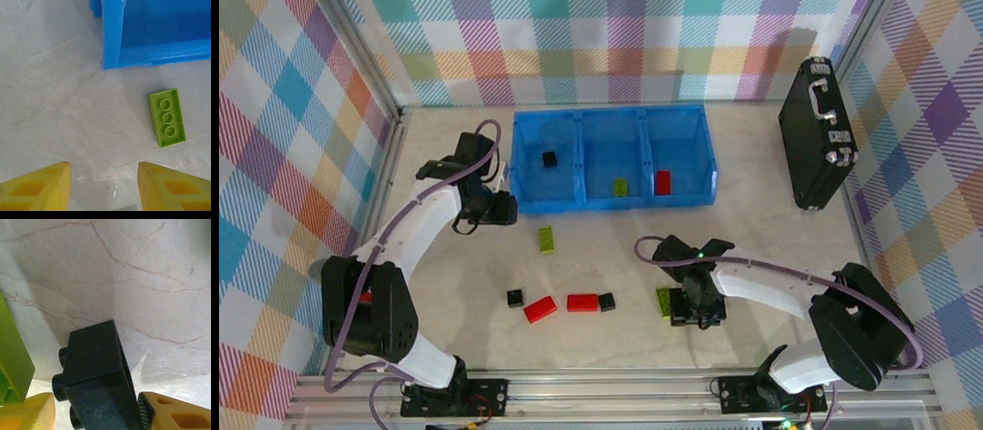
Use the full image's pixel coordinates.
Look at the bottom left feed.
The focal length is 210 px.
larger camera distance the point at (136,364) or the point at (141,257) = point at (136,364)
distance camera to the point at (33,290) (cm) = 8
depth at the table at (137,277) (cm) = 8
